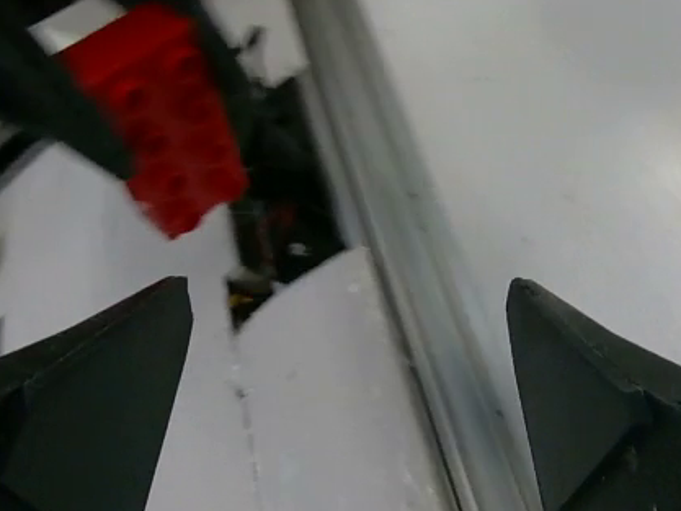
Question: From this vantage point, how far off is pixel (214, 75)?
Answer: around 6.7 inches

Question: Does pixel (180, 177) or pixel (253, 417) sit farther from the camera?
Answer: pixel (253, 417)

Question: is the camera less than 10 inches away from pixel (293, 160)
Yes or no?
Answer: no

Question: closer to camera: pixel (627, 484) or pixel (294, 257)?
Answer: pixel (627, 484)

Question: From this vantage point, how far off is pixel (332, 131)?
Answer: around 22.3 inches

Question: Please estimate how far pixel (253, 417) lies from pixel (294, 257).
Answer: around 5.1 inches

